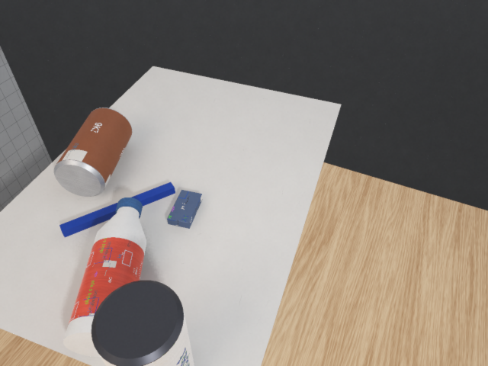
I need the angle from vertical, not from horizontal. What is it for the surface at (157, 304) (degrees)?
90

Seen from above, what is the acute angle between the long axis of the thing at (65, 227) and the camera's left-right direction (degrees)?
31

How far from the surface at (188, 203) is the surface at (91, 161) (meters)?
0.13

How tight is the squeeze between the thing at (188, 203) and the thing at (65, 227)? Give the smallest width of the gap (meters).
0.01

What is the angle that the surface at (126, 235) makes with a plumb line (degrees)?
62

